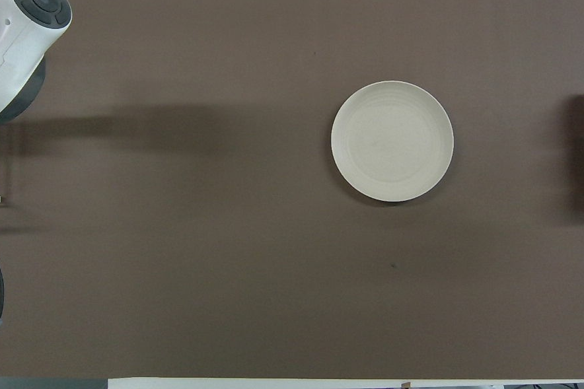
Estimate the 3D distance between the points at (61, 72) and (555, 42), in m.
0.962
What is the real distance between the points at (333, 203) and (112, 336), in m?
0.465
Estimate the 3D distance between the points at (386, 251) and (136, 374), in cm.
50.2
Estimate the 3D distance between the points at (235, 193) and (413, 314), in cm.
39.3
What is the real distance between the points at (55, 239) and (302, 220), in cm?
45.9
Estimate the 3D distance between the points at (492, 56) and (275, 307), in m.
0.632
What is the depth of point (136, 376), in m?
0.812
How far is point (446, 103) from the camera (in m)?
0.870
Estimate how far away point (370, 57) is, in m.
0.881
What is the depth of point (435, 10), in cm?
88.8
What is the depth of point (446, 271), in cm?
84.0
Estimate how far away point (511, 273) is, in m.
0.834
